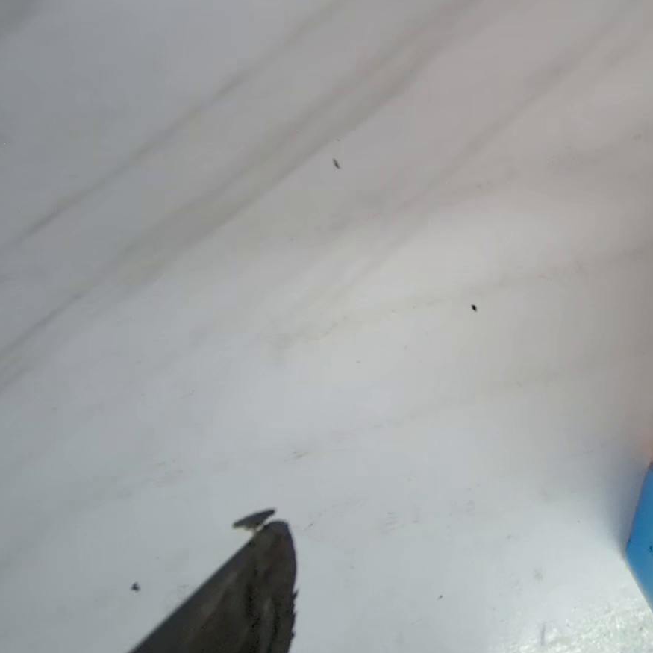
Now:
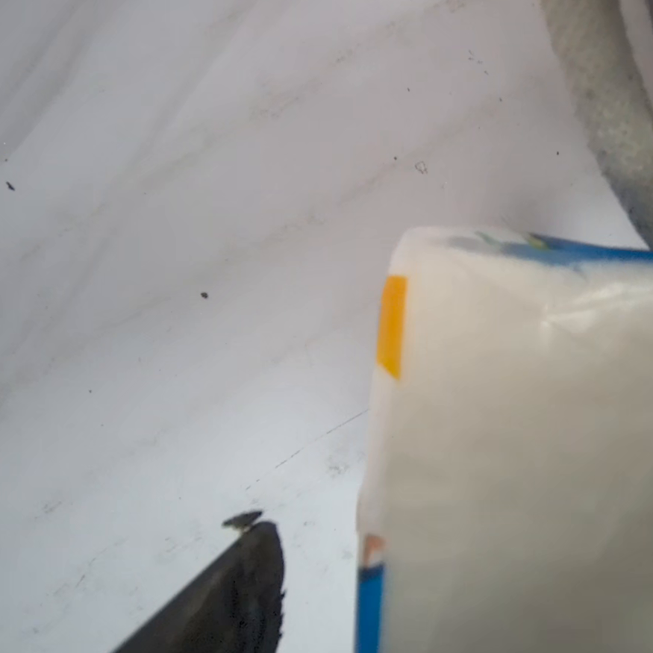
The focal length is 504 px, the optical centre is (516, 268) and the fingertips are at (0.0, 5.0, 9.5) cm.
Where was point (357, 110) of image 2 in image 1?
[640, 185]
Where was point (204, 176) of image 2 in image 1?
[499, 203]
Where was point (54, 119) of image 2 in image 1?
[386, 117]
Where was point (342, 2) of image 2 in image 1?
[649, 87]
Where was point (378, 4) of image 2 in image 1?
out of view
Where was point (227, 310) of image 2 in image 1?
[490, 324]
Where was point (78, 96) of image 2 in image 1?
[411, 104]
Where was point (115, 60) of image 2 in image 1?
[448, 82]
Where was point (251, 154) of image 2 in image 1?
[542, 196]
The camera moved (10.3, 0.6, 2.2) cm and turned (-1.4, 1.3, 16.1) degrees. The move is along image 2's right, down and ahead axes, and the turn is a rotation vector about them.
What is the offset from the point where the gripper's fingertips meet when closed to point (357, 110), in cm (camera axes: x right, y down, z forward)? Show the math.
Same point in image 1: (640, 185)
Lens distortion: small
Corrected for the turn = (640, 185) rotated by (1.4, -1.3, -16.1) degrees = (599, 143)
Parallax in x = 599 - 357 = 242 px
Pixels from centre = 599 - 516 = 83 px
Depth = (focal length × move right - pixels from centre × move ahead) / parallax = (504 × 10.3 - 83 × 2.2) / 242 = (5191.2 - 182.6) / 242 = 5008.6 / 242 = 20.7 cm
Right of the camera ≈ -6.5 cm
Down from the camera ≈ -6.1 cm
From the fingertips = (right, down, depth) - fingertips = (-6.5, -6.1, 20.7) - (0.0, 5.0, 9.5) = (-6.5, -11.1, 11.2) cm
Is that point where the fingertips would close? no
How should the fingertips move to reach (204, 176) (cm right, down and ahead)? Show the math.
Same point in image 1: (499, 203)
Lens distortion: small
Corrected for the turn = (499, 203) rotated by (1.4, -1.3, -16.1) degrees = (468, 199)
Parallax in x = 468 - 204 = 264 px
Pixels from centre = 468 - 516 = -48 px
Depth = (focal length × move right - pixels from centre × move ahead) / parallax = (504 × 10.3 - (-48) × 2.2) / 264 = (5191.2 - (-105.6)) / 264 = 5296.8 / 264 = 20.1 cm
Right of the camera ≈ -12.5 cm
Down from the camera ≈ -3.4 cm
From the fingertips = (right, down, depth) - fingertips = (-12.5, -3.4, 20.1) - (0.0, 5.0, 9.5) = (-12.5, -8.4, 10.6) cm
Is that point where the fingertips would close? no
